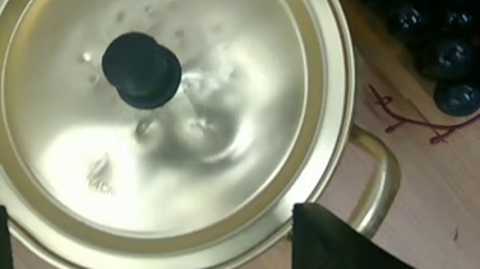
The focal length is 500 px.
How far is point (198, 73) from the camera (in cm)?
20.4
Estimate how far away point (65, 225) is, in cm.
20.6
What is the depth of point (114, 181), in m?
0.21
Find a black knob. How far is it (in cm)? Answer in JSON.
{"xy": [142, 70], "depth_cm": 18.1}
